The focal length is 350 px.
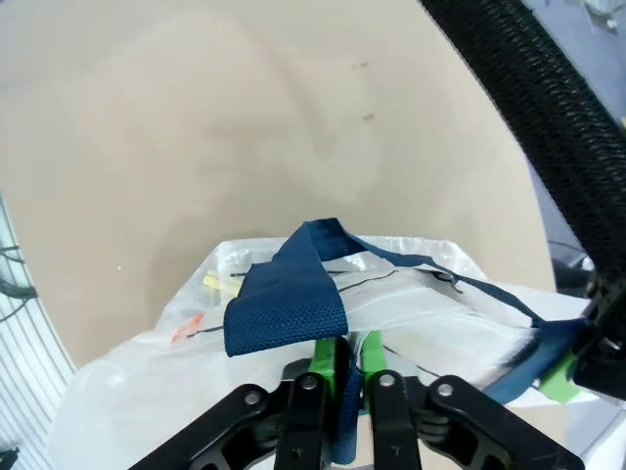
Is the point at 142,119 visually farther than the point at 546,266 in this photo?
No

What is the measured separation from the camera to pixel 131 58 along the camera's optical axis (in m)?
0.304

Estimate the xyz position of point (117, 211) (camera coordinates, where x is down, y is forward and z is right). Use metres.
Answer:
(-0.030, 0.317, -0.195)

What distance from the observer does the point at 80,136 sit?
30.1 cm

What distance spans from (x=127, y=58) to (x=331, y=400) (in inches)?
14.73

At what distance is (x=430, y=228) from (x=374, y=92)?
6.37 inches

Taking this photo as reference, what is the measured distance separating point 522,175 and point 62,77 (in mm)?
565

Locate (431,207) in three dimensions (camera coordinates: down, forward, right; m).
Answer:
(-0.039, 0.380, 0.132)

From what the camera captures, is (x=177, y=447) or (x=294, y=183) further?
(x=294, y=183)

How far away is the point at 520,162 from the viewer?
0.400 meters

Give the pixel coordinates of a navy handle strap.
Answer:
(285, 296)

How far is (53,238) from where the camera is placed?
0.303 m

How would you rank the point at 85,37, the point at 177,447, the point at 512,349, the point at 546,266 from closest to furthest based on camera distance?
the point at 177,447
the point at 512,349
the point at 85,37
the point at 546,266

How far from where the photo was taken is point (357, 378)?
10.8 centimetres

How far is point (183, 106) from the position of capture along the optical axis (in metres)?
0.321

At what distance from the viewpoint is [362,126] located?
1.175ft

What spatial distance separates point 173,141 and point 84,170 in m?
0.101

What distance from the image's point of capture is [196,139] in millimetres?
327
